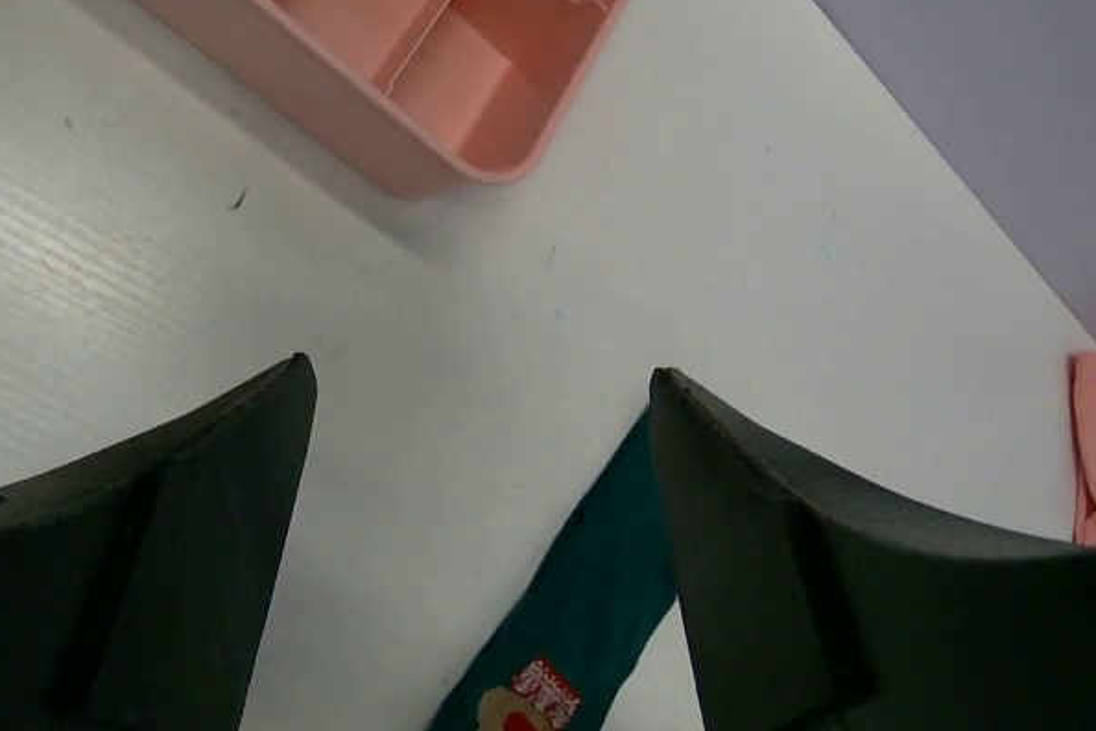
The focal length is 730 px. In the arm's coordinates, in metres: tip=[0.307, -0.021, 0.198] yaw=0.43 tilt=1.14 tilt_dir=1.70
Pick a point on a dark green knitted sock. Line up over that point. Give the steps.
Dark green knitted sock: pixel (558, 659)
Where the gripper would land: (253, 396)
Gap right in the picture: about 0.155 m
Gap up in the picture: about -0.127 m
Picture right, in the arm's axes = (cos(yaw), sin(yaw)) = (cos(0.43), sin(0.43)) = (0.909, 0.417)
Picture up, in the arm's axes = (-sin(yaw), cos(yaw)) = (-0.417, 0.909)
Move = gap right * picture right + gap up * picture up = 0.155 * (0.909, 0.417) + (-0.127) * (-0.417, 0.909) = (0.194, -0.051) m
Goal = tip + move = (0.307, -0.021) + (0.194, -0.051) = (0.501, -0.072) m
Length of the move = sqrt(0.194^2 + (-0.051)^2) = 0.201 m
Lined up to begin with (within 0.02 m)? 0.201 >= 0.02, so no
